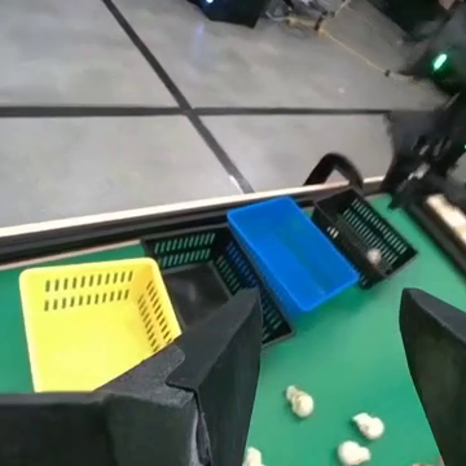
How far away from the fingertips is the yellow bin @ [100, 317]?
About 35.5 cm from the yellow bin.
